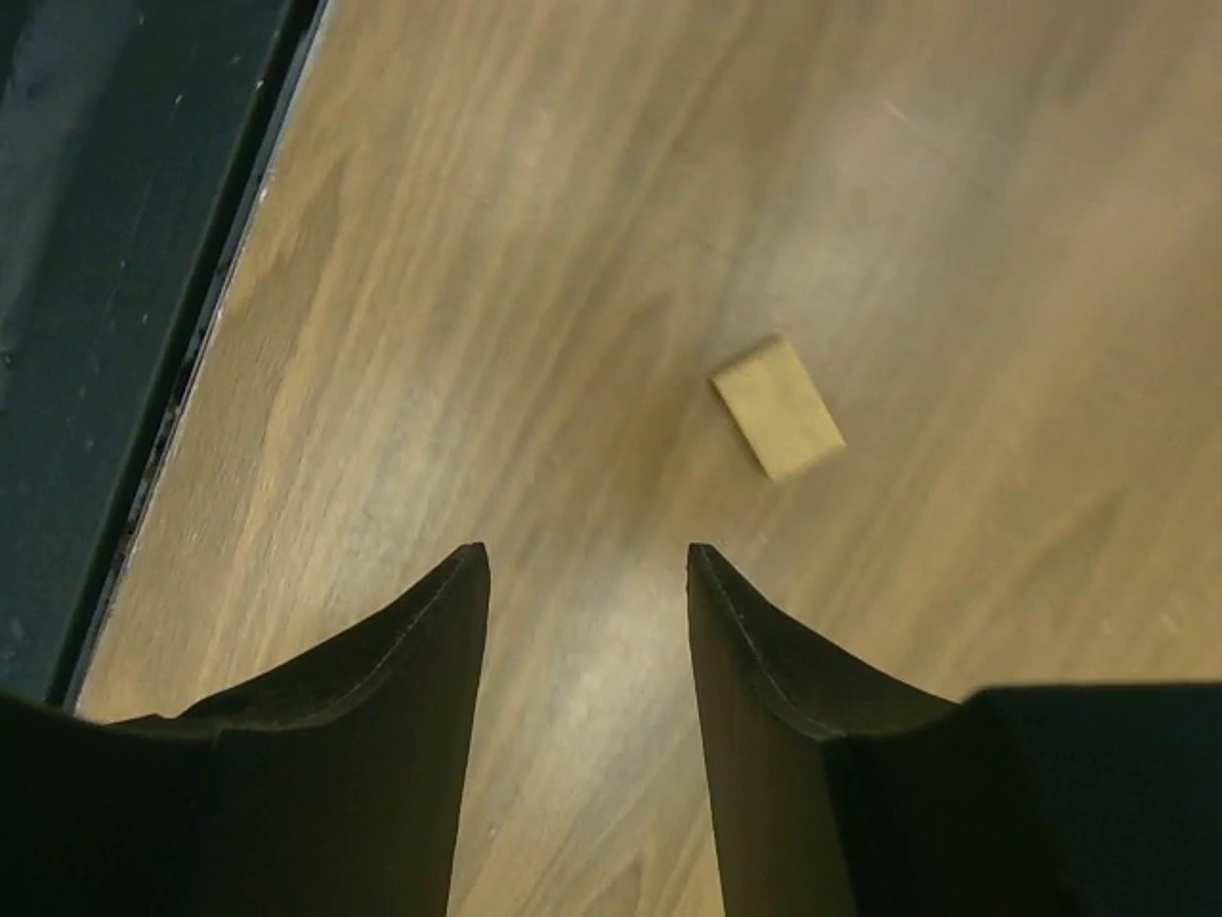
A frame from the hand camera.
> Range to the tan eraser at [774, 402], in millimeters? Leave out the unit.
198
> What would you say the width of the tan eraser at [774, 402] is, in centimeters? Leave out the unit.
2.1
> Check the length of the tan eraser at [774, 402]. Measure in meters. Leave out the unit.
0.034
